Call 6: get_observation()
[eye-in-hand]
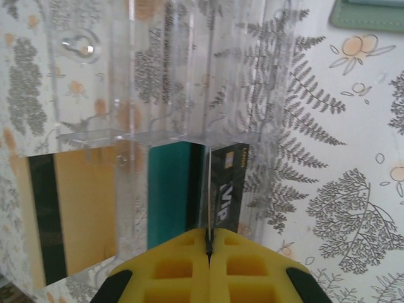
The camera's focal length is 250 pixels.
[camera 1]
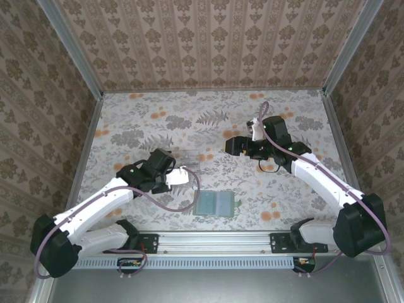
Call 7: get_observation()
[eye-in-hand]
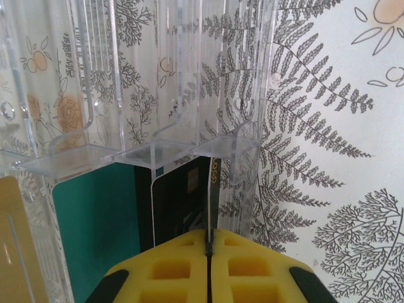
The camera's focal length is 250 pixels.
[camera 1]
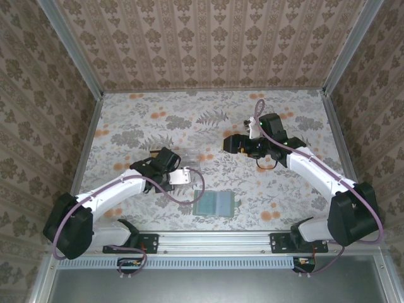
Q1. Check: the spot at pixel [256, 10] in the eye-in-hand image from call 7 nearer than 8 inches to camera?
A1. Yes.

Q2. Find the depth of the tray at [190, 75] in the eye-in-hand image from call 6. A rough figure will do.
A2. 8 inches.

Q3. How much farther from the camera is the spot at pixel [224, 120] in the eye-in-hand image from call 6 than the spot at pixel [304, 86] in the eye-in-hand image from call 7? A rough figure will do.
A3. 3 inches.

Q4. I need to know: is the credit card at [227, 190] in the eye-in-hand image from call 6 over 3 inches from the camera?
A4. Yes.

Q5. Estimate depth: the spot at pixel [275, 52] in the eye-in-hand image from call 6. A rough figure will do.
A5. 6 inches.

